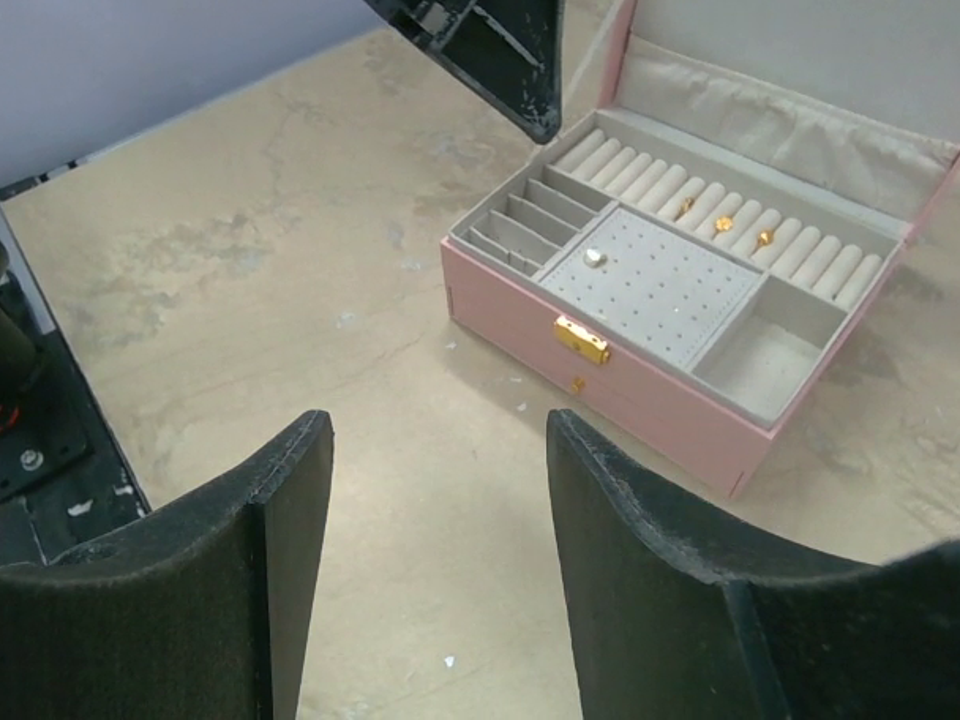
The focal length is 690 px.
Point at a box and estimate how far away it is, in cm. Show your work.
Pixel: (671, 262)
Opposite edges: (610, 35), (912, 237)
Size in the image = sqrt((912 - 610)^2 + (237 - 35)^2) = 363 px
Real size: about 23.3 cm
Depth = focal length * real size / size in the image = 690 * 23.3 / 363 = 44.3 cm
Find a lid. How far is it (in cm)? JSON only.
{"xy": [834, 65], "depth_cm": 40.3}
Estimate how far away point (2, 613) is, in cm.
4.4
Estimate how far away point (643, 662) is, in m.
0.078
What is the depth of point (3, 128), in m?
0.655
